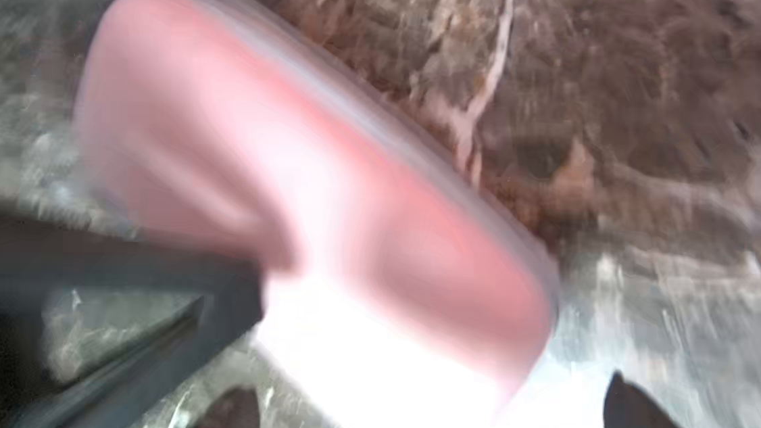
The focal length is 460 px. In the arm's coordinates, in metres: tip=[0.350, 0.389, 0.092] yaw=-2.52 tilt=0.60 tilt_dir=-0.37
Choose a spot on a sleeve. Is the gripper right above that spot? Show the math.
Sleeve: pixel (316, 183)
Where the gripper would land: (461, 361)
Gap right in the picture ≈ -0.041 m
Gap up in the picture ≈ 0.042 m
Picture right, in the arm's axes = (cos(yaw), sin(yaw)) = (cos(-2.52), sin(-2.52)) = (-0.813, -0.582)
Picture up, in the arm's axes = (-sin(yaw), cos(yaw)) = (0.582, -0.813)
Move = gap right × picture right + gap up × picture up = -0.041 × (-0.813, -0.582) + 0.042 × (0.582, -0.813) = (0.058, -0.010) m
Target = tip + move = (0.350, 0.389) + (0.058, -0.010) = (0.408, 0.379) m
Distance to move = √(0.058² + (-0.010)²) = 0.059 m
Lined up (within 0.02 m)? 0.059 ≥ 0.02, so no
